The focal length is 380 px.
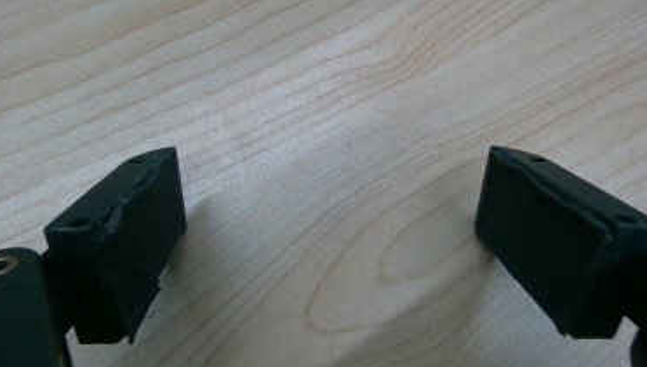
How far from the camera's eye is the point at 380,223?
0.341 ft

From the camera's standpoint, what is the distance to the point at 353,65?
0.12m

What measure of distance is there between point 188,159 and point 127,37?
2.11 inches

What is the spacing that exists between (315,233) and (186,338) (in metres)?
0.04

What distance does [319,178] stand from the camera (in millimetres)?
108

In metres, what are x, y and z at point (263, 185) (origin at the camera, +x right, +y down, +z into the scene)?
(-0.017, 0.000, 0.107)

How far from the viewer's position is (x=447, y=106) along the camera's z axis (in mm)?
121

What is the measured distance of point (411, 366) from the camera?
9.0 centimetres

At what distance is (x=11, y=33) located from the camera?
12.3 centimetres

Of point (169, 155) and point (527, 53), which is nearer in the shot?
point (169, 155)

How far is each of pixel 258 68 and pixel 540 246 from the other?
0.09m

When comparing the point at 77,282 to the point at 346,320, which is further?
the point at 346,320

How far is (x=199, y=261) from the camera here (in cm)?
9.7

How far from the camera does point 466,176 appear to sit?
0.11m

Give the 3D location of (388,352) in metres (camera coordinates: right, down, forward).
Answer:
(0.015, 0.040, 0.091)

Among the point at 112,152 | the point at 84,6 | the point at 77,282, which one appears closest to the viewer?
the point at 77,282

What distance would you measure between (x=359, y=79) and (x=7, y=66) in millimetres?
115

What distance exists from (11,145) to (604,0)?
208mm

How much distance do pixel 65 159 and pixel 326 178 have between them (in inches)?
3.01

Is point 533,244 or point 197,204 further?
point 197,204

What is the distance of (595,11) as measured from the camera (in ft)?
0.46

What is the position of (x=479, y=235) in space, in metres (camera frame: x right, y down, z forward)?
(0.042, 0.014, 0.104)

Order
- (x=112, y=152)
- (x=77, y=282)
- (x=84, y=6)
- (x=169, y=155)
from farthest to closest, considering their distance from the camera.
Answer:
(x=84, y=6) > (x=112, y=152) > (x=169, y=155) > (x=77, y=282)
